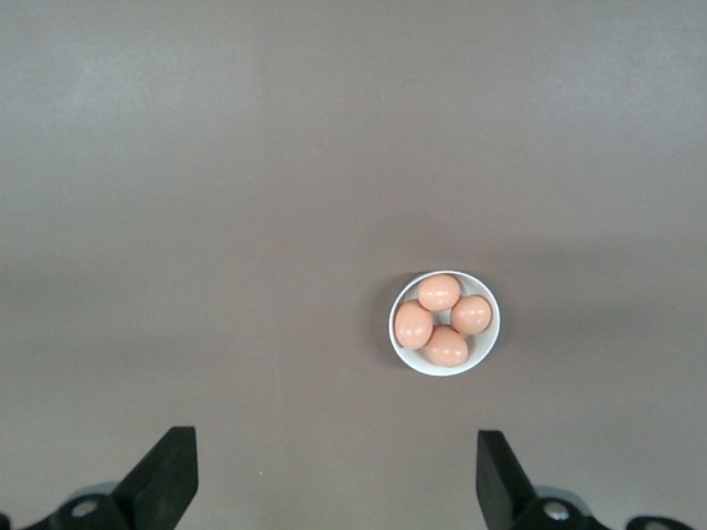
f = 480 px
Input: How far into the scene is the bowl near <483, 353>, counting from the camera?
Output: ~513 millimetres
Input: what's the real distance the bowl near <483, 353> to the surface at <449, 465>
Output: ~174 millimetres
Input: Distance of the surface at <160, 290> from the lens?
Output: ~540 millimetres
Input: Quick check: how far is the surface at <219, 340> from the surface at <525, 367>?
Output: ~360 millimetres
